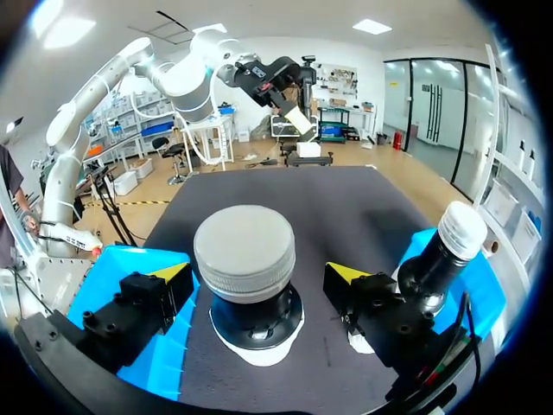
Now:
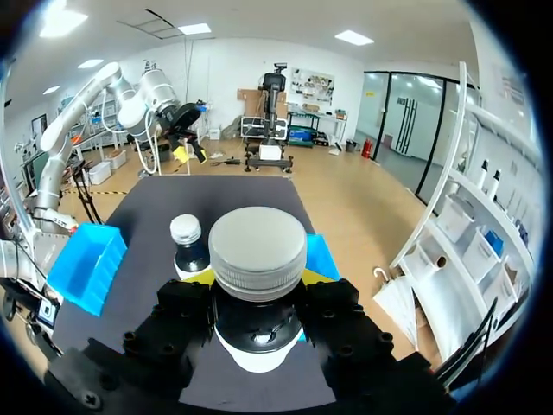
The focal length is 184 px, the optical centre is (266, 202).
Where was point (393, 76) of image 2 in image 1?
[413, 63]
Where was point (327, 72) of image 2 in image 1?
[348, 64]
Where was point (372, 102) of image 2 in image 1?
[397, 92]
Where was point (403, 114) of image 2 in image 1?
[429, 101]
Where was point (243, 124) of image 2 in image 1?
[273, 123]
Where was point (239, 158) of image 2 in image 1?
[276, 158]
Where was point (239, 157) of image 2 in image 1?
[275, 157]
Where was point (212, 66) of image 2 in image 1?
hidden
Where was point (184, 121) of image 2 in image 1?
[280, 79]
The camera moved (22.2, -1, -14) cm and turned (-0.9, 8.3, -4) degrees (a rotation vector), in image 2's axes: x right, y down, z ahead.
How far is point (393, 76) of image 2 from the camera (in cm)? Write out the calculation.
Same point in image 1: (413, 63)
Lens distortion: too large to triangulate
Depth by eye ≈ 251.7 cm
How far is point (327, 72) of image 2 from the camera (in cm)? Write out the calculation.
Same point in image 1: (348, 64)
Lens distortion: too large to triangulate
Depth by eye ≈ 338.8 cm
